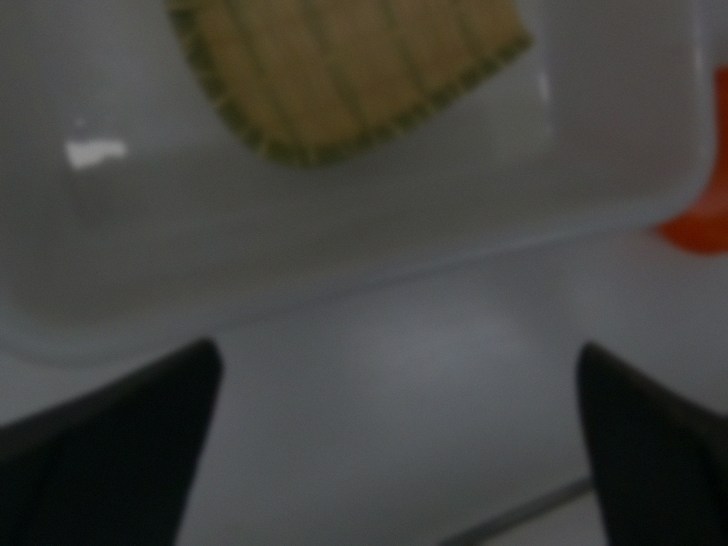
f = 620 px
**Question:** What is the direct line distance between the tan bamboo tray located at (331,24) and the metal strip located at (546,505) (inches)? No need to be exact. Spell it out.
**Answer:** Seventeen inches.

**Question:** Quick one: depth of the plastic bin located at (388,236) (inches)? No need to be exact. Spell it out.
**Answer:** Thirteen inches.

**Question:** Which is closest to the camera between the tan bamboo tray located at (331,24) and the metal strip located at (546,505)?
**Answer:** The tan bamboo tray.

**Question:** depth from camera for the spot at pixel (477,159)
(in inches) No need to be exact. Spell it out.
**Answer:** Seventeen inches.

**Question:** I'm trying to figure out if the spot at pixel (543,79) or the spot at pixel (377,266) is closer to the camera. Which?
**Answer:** The spot at pixel (377,266).

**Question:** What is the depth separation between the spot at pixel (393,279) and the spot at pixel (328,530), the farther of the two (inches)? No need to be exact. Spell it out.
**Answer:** Six inches.

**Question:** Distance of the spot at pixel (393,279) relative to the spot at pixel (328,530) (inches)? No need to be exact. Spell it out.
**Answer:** Ten inches.

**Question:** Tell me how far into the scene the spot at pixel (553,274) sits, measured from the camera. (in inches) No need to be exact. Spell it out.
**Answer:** Nineteen inches.

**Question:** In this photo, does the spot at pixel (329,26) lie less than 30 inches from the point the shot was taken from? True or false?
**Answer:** True.

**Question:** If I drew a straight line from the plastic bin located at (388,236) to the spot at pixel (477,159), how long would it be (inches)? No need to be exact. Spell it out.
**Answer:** Six inches.

